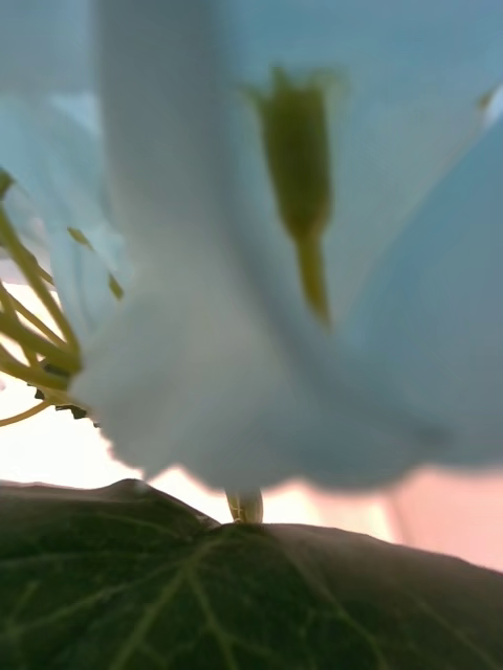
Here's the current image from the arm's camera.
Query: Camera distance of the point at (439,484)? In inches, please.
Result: 11.9 inches
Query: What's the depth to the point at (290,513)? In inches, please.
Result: 12.0 inches
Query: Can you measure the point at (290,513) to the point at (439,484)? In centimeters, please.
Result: 11.3 centimeters
